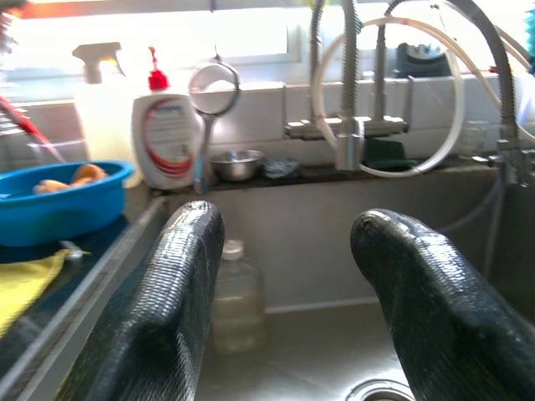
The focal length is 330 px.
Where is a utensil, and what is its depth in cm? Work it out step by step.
Pixel: (232, 166)
Opposite edges: (213, 168), (260, 164)
Span in pixels = sqrt((260 - 213)^2 + (168 - 164)^2) = 47 px
Real span ≈ 7.1 cm
Distance from the camera = focal length * real span / span in pixels = 330 * 7.1 / 47 = 49.9 cm
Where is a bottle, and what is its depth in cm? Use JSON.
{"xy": [238, 326], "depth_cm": 49.5}
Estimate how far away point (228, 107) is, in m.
0.492
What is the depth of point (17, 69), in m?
0.473
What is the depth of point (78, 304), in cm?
23.5
